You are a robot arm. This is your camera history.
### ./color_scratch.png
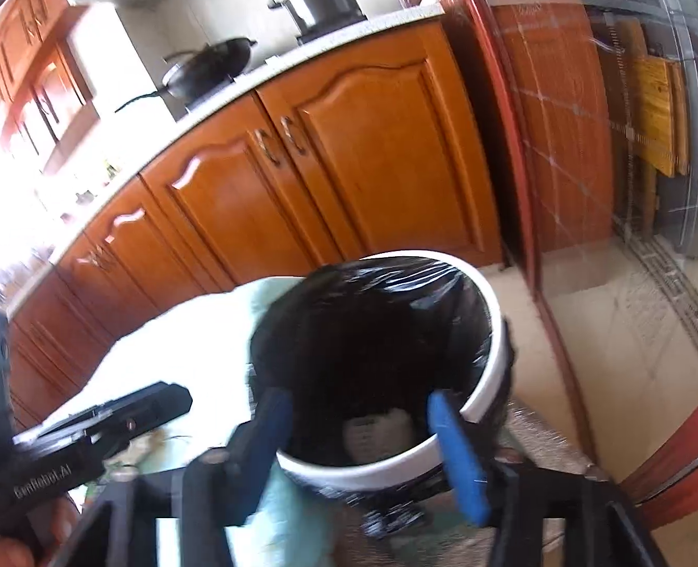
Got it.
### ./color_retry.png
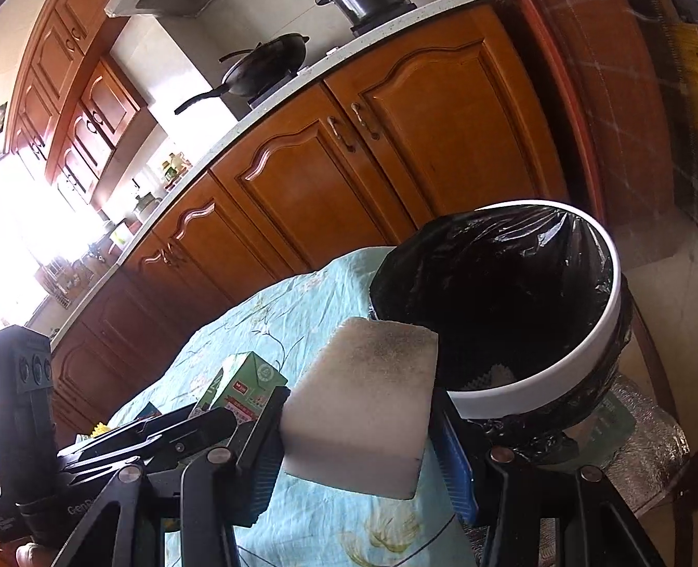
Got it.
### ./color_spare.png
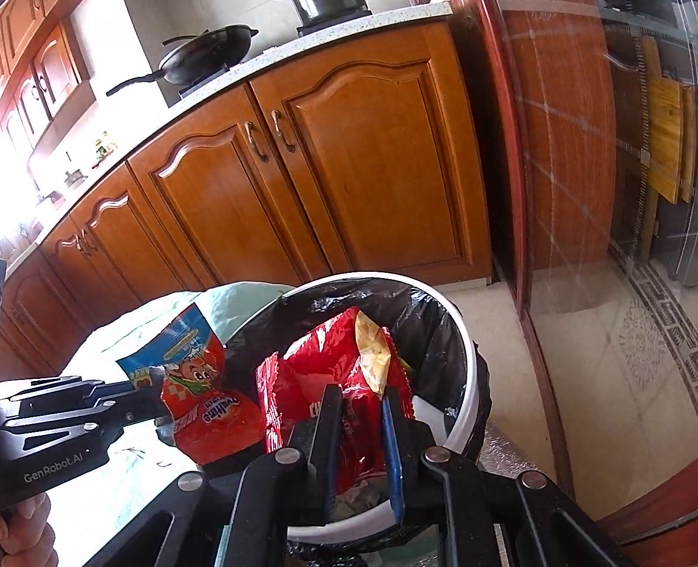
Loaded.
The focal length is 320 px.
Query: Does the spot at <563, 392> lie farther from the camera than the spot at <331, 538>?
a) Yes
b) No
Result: a)
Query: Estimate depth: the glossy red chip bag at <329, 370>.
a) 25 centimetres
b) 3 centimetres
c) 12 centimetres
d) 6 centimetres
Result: c)
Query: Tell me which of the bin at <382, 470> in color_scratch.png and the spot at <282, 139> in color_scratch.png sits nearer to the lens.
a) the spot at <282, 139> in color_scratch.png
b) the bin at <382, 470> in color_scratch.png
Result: b)
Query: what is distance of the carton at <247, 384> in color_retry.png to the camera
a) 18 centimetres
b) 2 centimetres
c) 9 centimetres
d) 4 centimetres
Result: a)
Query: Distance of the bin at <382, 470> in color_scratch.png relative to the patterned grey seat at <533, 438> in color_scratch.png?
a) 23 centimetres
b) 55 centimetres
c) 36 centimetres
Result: c)
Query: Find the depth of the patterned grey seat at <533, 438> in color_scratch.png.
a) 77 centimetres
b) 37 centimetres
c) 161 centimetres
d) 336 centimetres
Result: b)
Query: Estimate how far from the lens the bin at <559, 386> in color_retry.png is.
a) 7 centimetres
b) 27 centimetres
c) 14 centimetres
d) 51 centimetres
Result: c)
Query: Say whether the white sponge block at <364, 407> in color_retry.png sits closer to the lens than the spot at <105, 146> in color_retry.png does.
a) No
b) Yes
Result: b)
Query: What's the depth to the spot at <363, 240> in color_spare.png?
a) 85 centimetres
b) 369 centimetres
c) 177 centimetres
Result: a)
